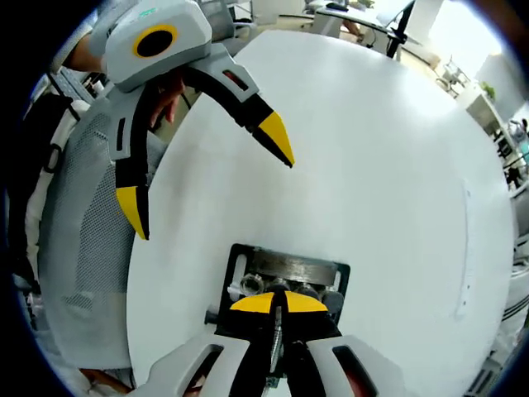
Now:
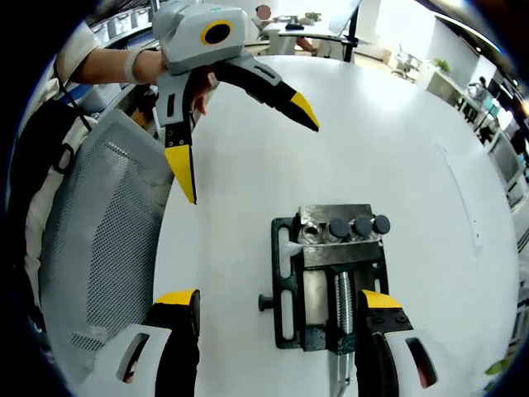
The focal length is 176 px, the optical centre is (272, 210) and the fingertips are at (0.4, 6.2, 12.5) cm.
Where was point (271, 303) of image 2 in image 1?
[215, 320]
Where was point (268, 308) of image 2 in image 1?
[211, 323]
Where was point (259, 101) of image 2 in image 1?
[230, 115]
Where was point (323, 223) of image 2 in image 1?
[272, 277]
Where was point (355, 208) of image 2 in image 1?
[315, 269]
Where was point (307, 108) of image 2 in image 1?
[279, 138]
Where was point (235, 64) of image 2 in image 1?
[199, 69]
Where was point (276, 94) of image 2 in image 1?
[246, 111]
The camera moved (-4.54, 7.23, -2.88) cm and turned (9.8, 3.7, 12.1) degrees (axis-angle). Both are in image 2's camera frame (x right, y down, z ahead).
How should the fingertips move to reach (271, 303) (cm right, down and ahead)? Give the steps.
In image 1: (215, 320)
Lens distortion: too large to triangulate
Estimated depth: about 17.0 cm
Right of the camera: about -0.1 cm
Down from the camera: about 10.0 cm
From the fingertips = (right, down, depth) - fingertips = (-0.1, 10.0, 17.0) - (0.4, 6.2, 12.5) = (-0.5, 3.8, 4.5) cm
Would the fingertips close on that exact spot? no
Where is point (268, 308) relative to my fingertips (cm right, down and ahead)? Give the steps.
In image 1: (211, 323)
Lens distortion: too large to triangulate
Estimated depth: about 16.8 cm
Right of the camera: about -0.5 cm
Down from the camera: about 10.4 cm
From the fingertips = (right, down, depth) - fingertips = (-0.5, 10.4, 16.8) - (0.4, 6.2, 12.5) = (-0.9, 4.2, 4.3) cm
Would the fingertips close on that exact spot? no
